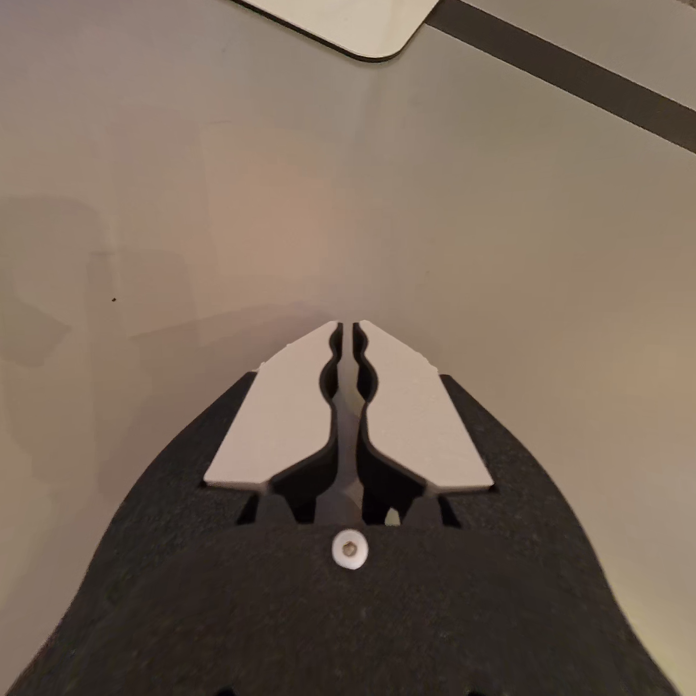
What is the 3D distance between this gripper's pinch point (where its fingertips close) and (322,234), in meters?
0.073

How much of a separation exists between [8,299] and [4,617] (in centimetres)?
14.5

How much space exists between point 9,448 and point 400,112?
0.994 ft

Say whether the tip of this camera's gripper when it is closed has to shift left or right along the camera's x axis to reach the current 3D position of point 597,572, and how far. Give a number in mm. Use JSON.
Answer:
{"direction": "right", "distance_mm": 43}

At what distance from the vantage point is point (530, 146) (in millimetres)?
214

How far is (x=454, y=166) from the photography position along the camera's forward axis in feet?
0.666

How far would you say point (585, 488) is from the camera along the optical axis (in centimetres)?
15.1

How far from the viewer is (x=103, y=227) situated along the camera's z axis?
0.170 metres

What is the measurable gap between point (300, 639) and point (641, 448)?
0.205 meters

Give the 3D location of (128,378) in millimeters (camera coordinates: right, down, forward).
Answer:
(-111, 16, 148)

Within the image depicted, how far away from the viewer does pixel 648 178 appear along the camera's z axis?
8.41 inches

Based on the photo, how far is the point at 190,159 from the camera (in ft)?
0.615

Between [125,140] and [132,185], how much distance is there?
3.5cm

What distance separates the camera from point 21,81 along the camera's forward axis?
19.3 centimetres

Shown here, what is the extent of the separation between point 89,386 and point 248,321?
0.272 ft

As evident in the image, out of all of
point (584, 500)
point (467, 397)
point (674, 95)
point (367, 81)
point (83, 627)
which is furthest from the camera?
point (674, 95)

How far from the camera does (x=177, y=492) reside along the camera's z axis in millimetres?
61

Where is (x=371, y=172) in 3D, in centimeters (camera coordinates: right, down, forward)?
(1.6, -11.8, 19.6)

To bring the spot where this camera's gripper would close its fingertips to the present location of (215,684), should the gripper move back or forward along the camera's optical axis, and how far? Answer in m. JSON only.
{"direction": "back", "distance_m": 0.106}

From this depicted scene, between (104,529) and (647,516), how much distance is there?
0.861 feet

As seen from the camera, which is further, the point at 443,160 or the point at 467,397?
the point at 443,160

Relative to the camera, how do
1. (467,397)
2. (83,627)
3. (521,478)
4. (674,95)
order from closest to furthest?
(83,627) < (521,478) < (467,397) < (674,95)

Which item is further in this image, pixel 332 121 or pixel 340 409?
pixel 332 121

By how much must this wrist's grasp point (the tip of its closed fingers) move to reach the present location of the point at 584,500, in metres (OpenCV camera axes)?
(0.120, 0.089, 0.006)

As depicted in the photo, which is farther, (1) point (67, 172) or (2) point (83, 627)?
(1) point (67, 172)

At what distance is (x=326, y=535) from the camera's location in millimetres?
51

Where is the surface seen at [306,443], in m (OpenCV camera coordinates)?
(-0.010, 0.023, 0.072)
